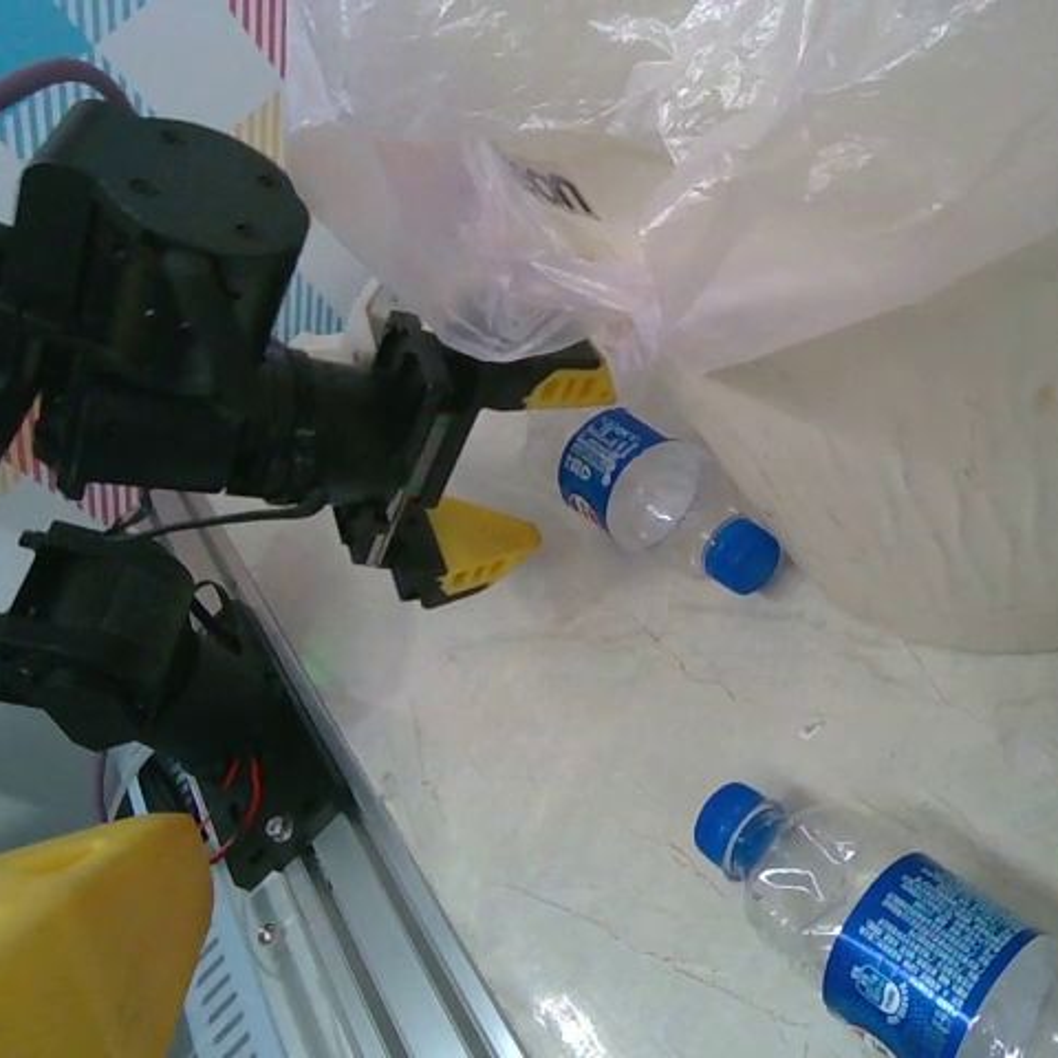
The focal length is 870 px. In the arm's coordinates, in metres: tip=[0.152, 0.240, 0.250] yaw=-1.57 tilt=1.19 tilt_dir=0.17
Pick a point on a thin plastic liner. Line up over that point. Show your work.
Thin plastic liner: at (699, 177)
Where the gripper would land: below the picture
Offset right in the picture ≈ 0.022 m
Offset up in the picture ≈ 0.086 m
Picture right, in the arm's axes = (cos(yaw), sin(yaw)) = (cos(-1.57), sin(-1.57)) = (0.001, -1.000)
Picture up, in the arm's axes = (-sin(yaw), cos(yaw)) = (1.000, 0.001)
Move = offset right · picture right + offset up · picture up = 0.022 · (0.001, -1.000) + 0.086 · (1.000, 0.001) = (0.086, -0.022) m
Target = tip + move = (0.152, 0.240) + (0.086, -0.022) = (0.238, 0.218) m
Length of the move = √(0.086² + (-0.022)²) = 0.089 m
Lined up before the move (within 0.02 m)? 0.089 ≥ 0.02, so no
